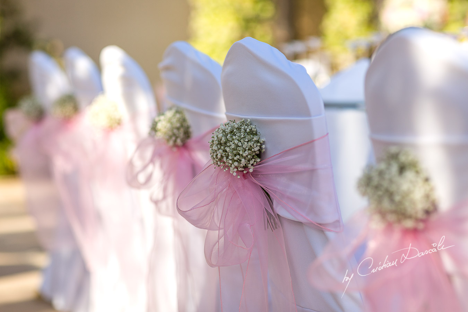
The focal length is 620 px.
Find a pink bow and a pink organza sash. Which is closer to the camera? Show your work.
Pink bow: pixel (167, 168), depth: about 161.0 cm
Pink organza sash: pixel (101, 199), depth: about 194.4 cm
Compare the depths: 161.0 < 194.4
Closer: pink bow
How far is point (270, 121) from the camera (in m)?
1.300
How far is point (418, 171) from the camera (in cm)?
112.3
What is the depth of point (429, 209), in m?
1.119
